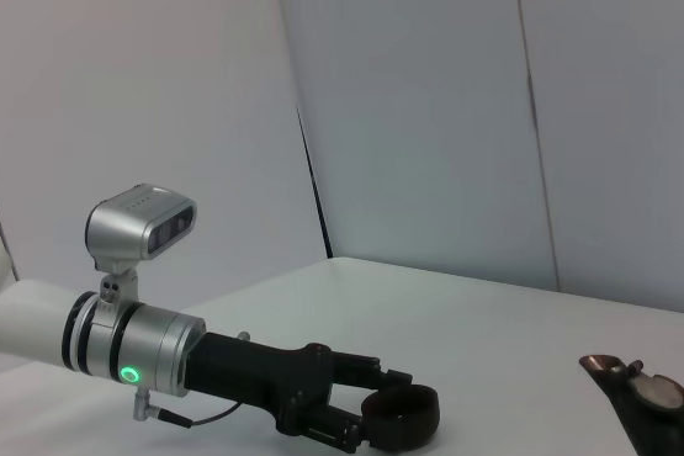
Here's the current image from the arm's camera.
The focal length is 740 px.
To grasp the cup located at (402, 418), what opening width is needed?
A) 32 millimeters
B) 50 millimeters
B)
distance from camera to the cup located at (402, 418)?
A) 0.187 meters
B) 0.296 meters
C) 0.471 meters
C)
